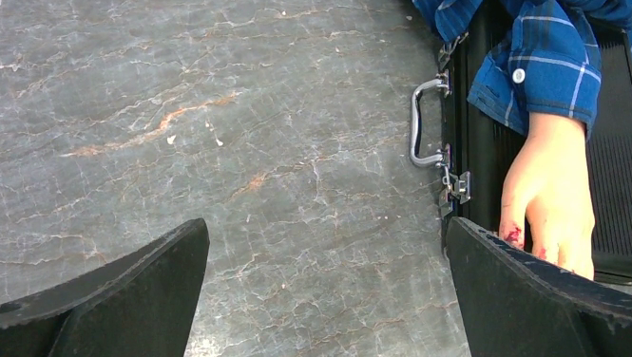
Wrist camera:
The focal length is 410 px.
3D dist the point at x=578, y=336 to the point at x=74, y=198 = 16.2in
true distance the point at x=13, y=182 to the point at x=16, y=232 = 1.9in
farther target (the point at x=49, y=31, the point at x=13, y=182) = The point at x=49, y=31
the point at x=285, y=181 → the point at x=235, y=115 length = 3.6in
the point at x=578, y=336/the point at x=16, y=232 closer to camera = The point at x=578, y=336
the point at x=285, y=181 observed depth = 16.3in
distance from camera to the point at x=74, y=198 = 15.1in
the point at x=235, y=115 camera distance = 17.1in
